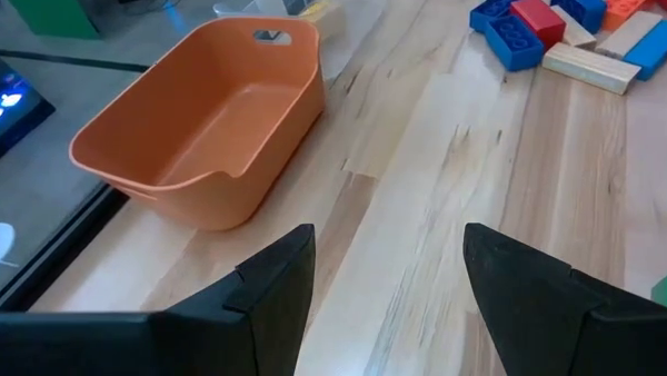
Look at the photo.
The bowl at 209,114 sits 33.6 cm from the gripper's fingertips.
